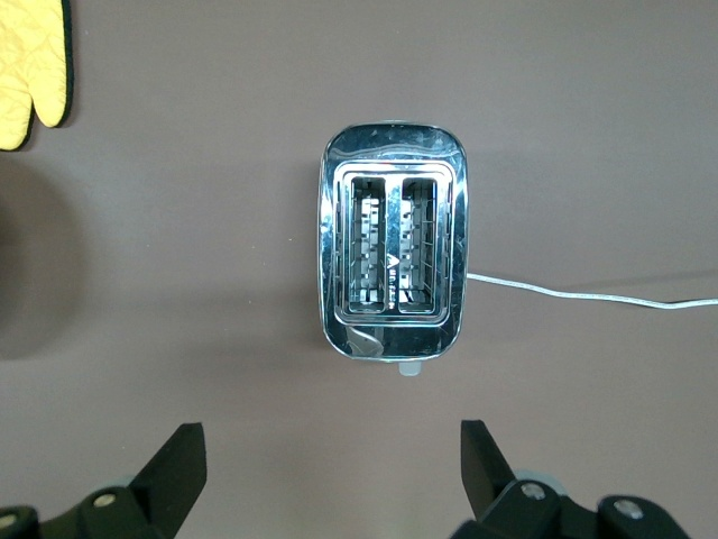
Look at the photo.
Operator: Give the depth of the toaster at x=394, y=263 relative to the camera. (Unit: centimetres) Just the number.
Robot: 44.5
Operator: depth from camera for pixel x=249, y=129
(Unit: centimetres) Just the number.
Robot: 60.8
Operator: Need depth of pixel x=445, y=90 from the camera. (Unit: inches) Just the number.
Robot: 23.4
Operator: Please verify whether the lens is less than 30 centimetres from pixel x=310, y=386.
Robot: No.
